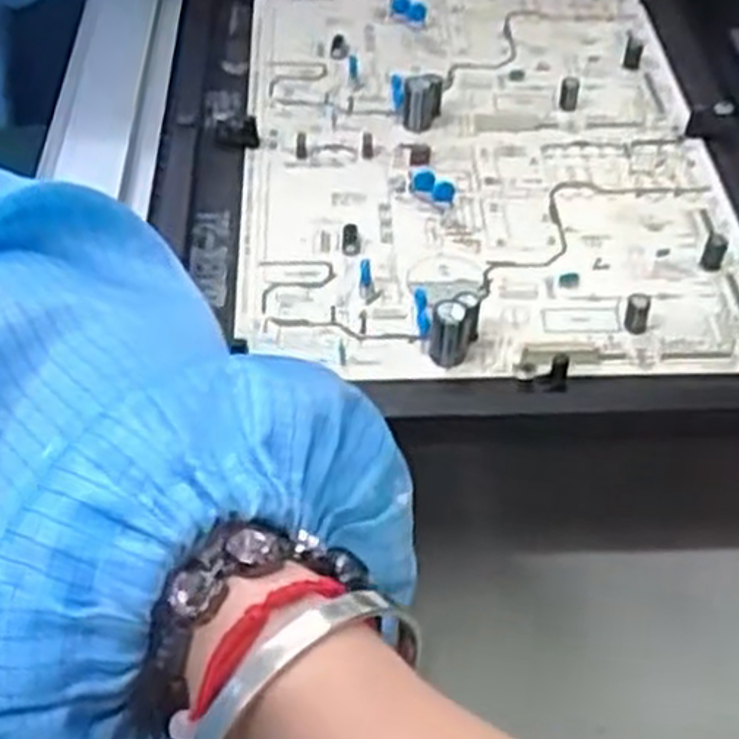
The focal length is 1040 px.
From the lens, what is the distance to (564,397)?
0.34 m

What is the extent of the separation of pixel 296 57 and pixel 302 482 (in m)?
0.32

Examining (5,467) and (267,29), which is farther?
(267,29)

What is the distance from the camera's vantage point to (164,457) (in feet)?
0.71

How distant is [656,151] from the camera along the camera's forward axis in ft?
1.50

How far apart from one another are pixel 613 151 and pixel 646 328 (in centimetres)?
11.5

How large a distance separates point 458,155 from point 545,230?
5.9cm

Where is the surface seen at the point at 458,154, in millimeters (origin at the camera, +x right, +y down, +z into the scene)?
(38, -92, 449)

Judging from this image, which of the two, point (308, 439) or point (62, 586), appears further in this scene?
point (308, 439)

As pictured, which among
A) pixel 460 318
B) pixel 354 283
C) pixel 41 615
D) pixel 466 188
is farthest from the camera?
pixel 466 188

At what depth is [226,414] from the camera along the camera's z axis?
0.23 meters

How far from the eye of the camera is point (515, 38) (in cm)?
51.8

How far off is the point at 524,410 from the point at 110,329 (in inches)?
5.51

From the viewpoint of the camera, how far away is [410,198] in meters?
0.42

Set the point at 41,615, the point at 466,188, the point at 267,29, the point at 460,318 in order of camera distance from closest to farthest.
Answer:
the point at 41,615 → the point at 460,318 → the point at 466,188 → the point at 267,29

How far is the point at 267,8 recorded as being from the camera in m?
0.53

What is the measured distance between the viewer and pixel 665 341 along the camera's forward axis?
1.227 feet

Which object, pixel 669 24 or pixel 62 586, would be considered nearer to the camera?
pixel 62 586

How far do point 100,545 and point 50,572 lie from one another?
0.035 feet

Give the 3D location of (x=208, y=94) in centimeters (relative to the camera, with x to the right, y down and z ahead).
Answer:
(-7.3, -12.4, 47.4)

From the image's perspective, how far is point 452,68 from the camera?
50.2 centimetres

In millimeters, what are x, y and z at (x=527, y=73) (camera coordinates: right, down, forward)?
(74, -139, 494)

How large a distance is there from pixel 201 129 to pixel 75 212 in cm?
17.2
